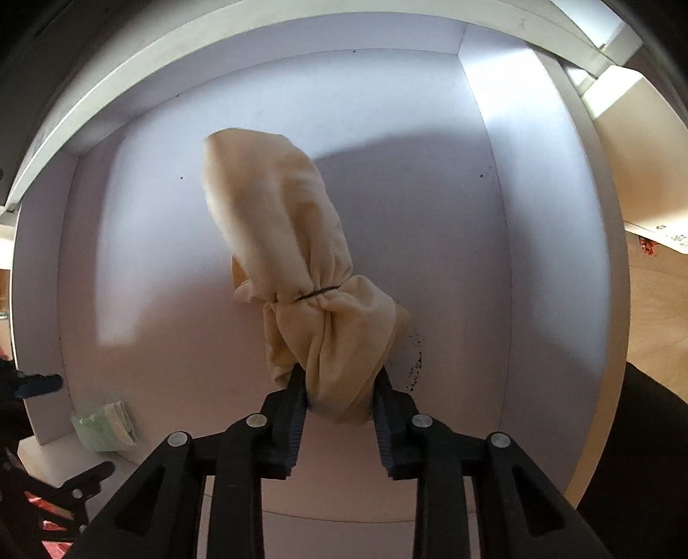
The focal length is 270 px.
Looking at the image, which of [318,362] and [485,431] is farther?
[485,431]

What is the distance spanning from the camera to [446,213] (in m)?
0.155

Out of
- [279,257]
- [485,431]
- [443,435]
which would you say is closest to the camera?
[443,435]

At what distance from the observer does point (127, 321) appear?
0.582ft

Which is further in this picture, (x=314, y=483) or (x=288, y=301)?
(x=314, y=483)

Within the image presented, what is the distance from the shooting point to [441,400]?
6.03 inches

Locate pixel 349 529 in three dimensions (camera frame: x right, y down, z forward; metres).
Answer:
(0.010, 0.184, 0.154)

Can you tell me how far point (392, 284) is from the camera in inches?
6.21

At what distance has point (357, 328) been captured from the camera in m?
0.097

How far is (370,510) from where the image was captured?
156mm

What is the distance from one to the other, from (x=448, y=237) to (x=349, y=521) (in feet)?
0.738

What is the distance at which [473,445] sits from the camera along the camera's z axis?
0.064m

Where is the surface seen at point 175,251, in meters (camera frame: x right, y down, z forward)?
(-0.122, -0.037, 0.172)

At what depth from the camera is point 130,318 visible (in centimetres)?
17.7

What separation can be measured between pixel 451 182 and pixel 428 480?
171 millimetres

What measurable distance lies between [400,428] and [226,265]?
14.5cm
